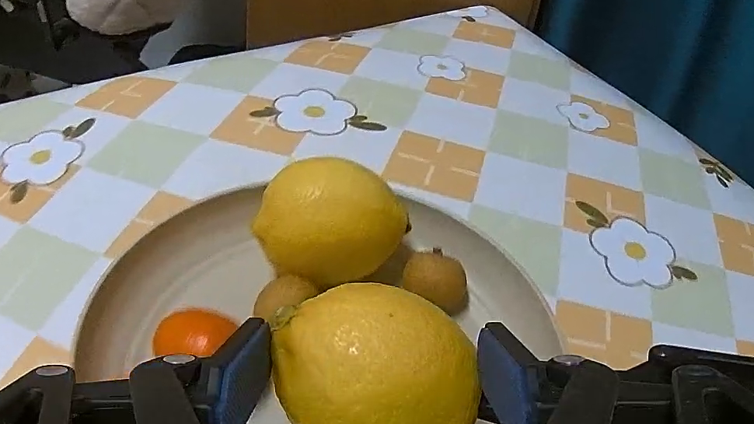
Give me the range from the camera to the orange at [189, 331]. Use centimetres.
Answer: 19.9
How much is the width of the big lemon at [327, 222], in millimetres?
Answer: 60
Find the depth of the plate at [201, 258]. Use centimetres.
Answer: 25.8
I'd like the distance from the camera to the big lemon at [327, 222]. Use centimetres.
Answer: 23.3
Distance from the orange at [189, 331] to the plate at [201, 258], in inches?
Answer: 2.5
